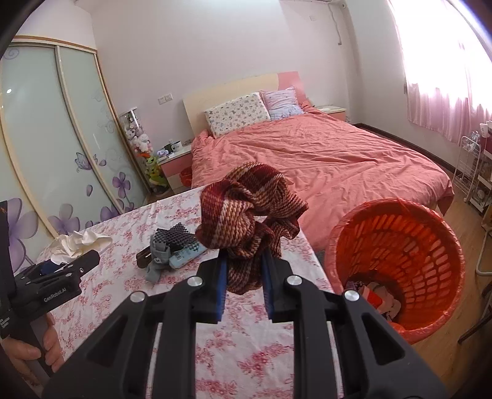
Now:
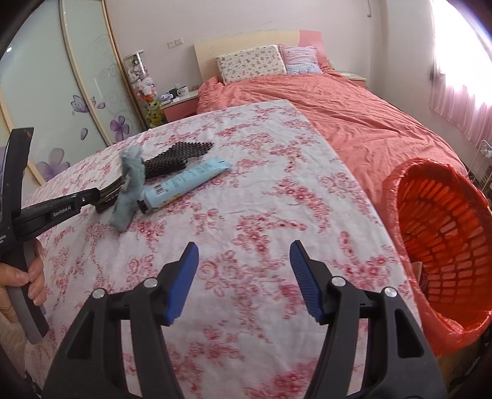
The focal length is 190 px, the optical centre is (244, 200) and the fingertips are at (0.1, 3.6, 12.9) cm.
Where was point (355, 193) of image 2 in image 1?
[301, 247]
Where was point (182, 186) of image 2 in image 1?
[193, 253]
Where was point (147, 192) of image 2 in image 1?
[170, 258]
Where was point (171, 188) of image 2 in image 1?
[186, 255]
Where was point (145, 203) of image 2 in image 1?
[170, 265]
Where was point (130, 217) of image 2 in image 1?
[159, 274]
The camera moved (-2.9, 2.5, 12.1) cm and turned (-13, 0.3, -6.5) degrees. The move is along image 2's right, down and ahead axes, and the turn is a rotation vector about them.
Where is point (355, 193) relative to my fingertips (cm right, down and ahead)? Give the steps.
Same point in image 1: (301, 247)
Lens distortion: too large to triangulate
Depth ≈ 16.7 cm
Right of the camera ≈ 11.1 cm
Down from the camera ≈ -0.7 cm
From the fingertips = (right, down, depth) - fingertips = (11.1, -0.7, 16.7) - (0.1, 3.6, 12.9) = (11.0, -4.3, 3.8) cm
Would closing now pinch that exact spot? no
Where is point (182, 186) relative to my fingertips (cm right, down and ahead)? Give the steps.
Same point in image 1: (193, 253)
Lens distortion: too large to triangulate
Depth ≈ 19.6 cm
Right of the camera ≈ -6.7 cm
Down from the camera ≈ -1.5 cm
From the fingertips = (right, down, depth) - fingertips = (-6.7, -1.5, 19.6) - (0.1, 3.6, 12.9) = (-6.8, -5.1, 6.7) cm
Would closing now pinch that exact spot? no
